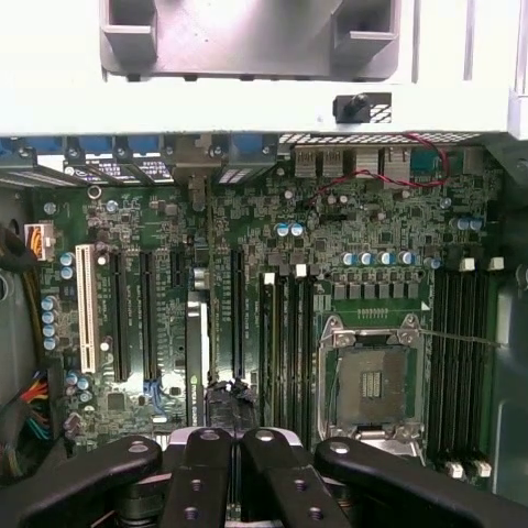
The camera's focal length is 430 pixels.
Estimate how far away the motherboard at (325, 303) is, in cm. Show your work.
True span ≈ 31.5 cm
Edge pixels: (41, 284), (489, 315)
Span in pixels = √((489 − 41)² + (315 − 284)²) = 449 px
Depth = focal length × true span ÷ span in pixels = 430 × 31.5 ÷ 449 = 30.2 cm
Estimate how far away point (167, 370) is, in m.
0.30
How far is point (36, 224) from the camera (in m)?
0.27
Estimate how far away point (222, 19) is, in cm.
29.7
